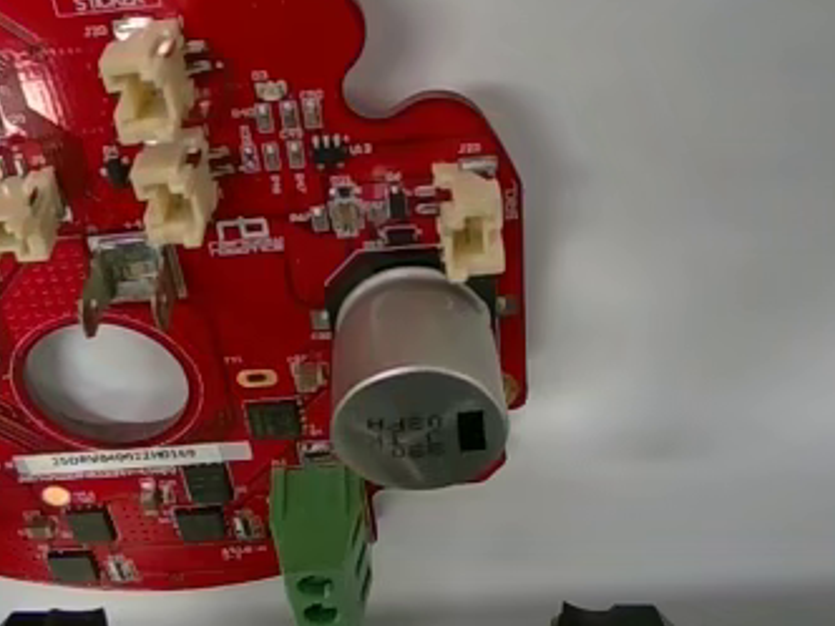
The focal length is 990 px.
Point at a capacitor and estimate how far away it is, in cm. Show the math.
Position in the image: (413, 375)
Endpoints: (420, 267), (420, 488)
Size in pixels = 488 - 267 = 221 px
Physical size ~ 2.0 cm
Distance = focal length * physical size / size in pixels = 990 * 2.0 / 221 = 9.0 cm
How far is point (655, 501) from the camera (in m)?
0.12
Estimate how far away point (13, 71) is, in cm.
8.7
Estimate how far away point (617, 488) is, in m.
0.12
